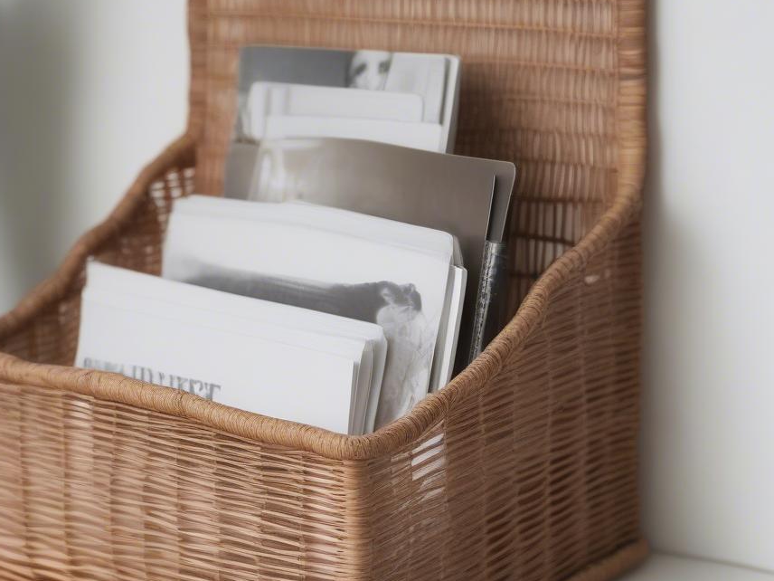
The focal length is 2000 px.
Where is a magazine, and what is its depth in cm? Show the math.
Location: (233, 347)
Endpoints: (80, 309), (381, 386)
Span in pixels = √((381 − 80)² + (386 − 309)²) = 311 px
Actual span ≈ 18.4 cm
Depth = focal length × actual span ÷ span in pixels = 2000 × 18.4 ÷ 311 = 118.3 cm
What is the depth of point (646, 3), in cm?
123.6
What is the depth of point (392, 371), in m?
1.18
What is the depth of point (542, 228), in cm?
129.1
